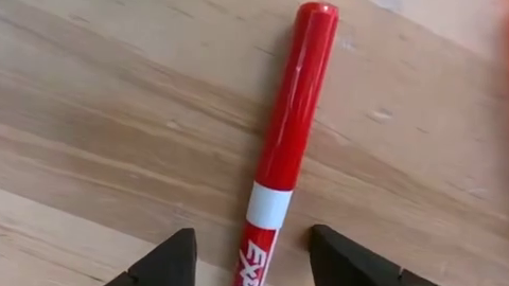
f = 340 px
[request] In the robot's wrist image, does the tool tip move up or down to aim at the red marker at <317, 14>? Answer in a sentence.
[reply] Per the wrist feed, pointing the jaws at the red marker at <317, 14> needs a move up.
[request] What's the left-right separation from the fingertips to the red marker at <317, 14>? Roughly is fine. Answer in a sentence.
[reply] With respect to the gripper tips, the lateral displacement of the red marker at <317, 14> is 1cm right.
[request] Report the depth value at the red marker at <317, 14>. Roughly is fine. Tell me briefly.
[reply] The red marker at <317, 14> sits 7cm from the camera.
